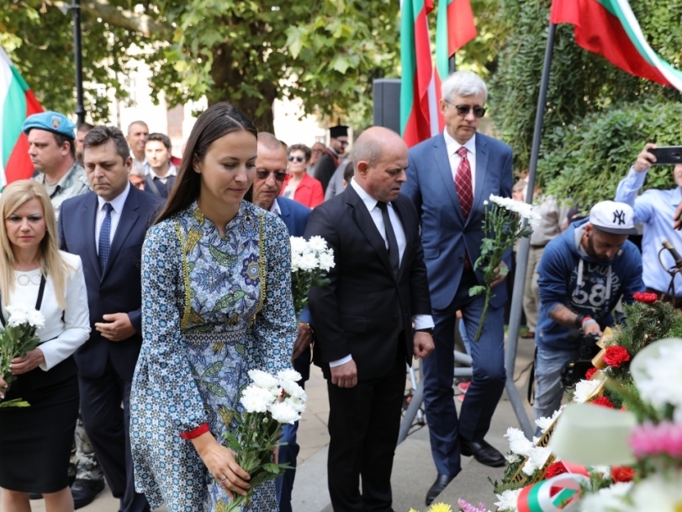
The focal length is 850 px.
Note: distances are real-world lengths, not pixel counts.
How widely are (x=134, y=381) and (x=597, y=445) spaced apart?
2232 mm

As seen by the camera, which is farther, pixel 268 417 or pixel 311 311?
pixel 311 311

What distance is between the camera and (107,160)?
4803mm

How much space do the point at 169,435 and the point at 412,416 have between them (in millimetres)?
3084

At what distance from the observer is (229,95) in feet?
40.5

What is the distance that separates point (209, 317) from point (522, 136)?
4.65m

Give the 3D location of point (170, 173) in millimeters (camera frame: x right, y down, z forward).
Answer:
(-1645, -798, 8191)

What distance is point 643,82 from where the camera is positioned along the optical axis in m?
6.73

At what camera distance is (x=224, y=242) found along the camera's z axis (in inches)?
118

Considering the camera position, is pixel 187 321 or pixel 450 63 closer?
pixel 187 321

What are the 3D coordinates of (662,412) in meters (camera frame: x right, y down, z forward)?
(0.37, 0.18, 1.01)

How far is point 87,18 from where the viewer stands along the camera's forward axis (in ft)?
47.1

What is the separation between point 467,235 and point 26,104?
4.97 metres

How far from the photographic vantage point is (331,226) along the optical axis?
14.2 ft

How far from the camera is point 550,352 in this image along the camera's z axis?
5.71m

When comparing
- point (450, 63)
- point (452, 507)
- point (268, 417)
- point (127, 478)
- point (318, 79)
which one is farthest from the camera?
point (318, 79)

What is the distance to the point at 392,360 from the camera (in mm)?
4468

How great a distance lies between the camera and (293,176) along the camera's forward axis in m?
10.3

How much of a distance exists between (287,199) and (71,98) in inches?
467

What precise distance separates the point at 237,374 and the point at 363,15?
8456 mm

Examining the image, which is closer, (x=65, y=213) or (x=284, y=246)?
(x=284, y=246)

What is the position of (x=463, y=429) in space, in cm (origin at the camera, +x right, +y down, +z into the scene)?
(77, 109, 539)

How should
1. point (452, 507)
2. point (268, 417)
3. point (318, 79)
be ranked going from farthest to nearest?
point (318, 79) → point (452, 507) → point (268, 417)
